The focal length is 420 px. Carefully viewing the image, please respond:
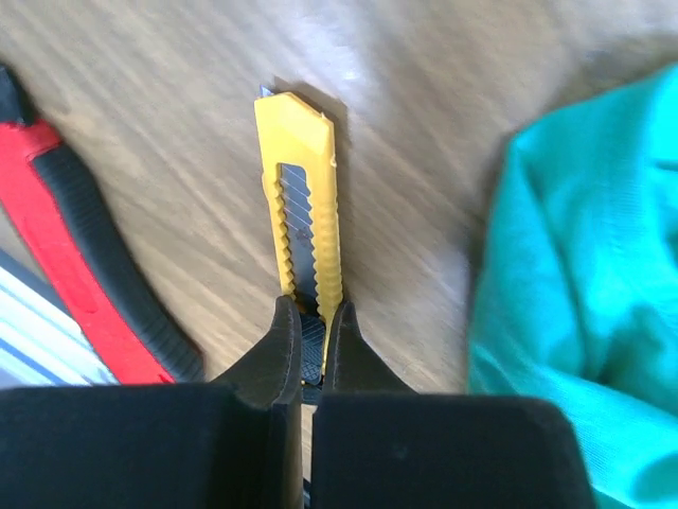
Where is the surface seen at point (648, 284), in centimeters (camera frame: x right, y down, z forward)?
(7.0, 0.6, 9.3)

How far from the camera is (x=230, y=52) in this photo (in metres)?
0.112

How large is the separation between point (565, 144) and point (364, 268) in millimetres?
71

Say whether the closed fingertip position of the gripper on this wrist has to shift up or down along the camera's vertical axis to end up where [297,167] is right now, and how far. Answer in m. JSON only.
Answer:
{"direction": "up", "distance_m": 0.046}

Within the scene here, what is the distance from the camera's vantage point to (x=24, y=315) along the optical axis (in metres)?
0.219

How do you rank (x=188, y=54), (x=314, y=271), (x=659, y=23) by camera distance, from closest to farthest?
(x=659, y=23), (x=188, y=54), (x=314, y=271)

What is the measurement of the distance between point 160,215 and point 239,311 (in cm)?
4.9

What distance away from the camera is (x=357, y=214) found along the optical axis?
13.1cm

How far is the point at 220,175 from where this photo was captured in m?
0.135

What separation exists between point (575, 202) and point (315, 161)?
66mm

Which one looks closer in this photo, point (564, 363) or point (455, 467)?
point (455, 467)

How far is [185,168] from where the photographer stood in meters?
0.137

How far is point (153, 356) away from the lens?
0.173 meters

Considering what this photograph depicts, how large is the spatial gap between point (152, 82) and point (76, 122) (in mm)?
36

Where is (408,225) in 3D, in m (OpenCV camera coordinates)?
(0.021, -0.011, 0.129)

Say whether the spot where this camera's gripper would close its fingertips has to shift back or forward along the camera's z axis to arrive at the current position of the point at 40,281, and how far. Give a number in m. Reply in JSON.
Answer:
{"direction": "forward", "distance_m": 0.052}

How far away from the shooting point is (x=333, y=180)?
0.119m

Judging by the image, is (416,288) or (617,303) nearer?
(617,303)

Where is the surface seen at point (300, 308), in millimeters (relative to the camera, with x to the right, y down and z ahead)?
(-15, 18, 151)

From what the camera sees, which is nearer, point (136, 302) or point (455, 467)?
point (455, 467)

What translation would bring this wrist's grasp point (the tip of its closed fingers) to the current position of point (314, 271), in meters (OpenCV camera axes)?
(-0.003, -0.015, -0.010)

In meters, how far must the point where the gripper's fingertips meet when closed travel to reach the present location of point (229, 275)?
0.041

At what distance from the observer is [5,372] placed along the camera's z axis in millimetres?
256

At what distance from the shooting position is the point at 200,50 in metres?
0.113

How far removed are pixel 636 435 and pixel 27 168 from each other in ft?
0.617

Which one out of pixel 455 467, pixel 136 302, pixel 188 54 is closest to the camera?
pixel 455 467

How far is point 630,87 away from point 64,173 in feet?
0.537
